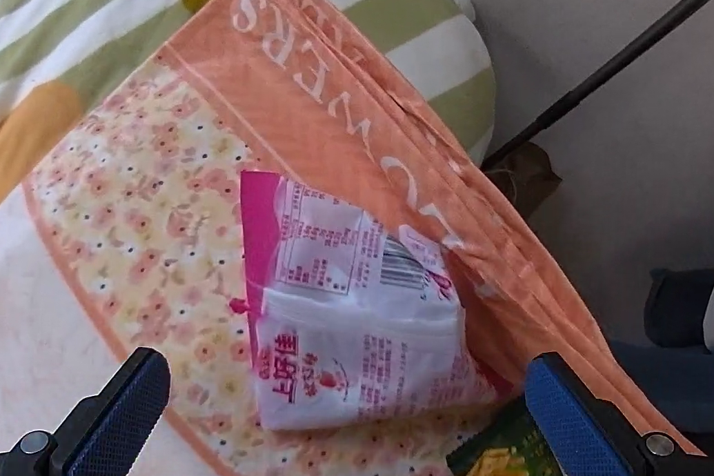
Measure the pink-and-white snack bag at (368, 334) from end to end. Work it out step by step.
Real size ≈ 7.8 cm
Endpoints: (357, 207), (376, 419)
Apparent size = sqrt((376 - 357)^2 + (419 - 207)^2) = 213 px
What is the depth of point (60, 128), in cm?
37.9
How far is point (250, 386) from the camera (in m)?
0.169
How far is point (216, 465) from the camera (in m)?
0.156
